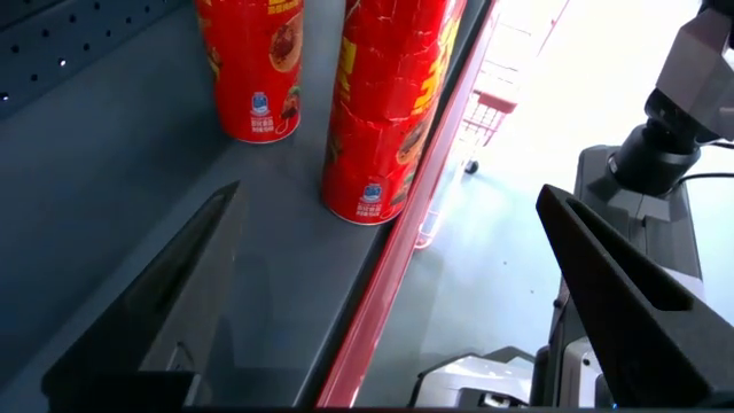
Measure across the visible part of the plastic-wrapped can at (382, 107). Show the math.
Actual size ≈ 5.6 cm
Edges: (332, 100), (432, 115)
Size in pixels = √((432 − 332)² + (115 − 100)²) = 101 px
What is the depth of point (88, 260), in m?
0.232
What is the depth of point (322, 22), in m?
0.410
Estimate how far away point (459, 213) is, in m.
1.485
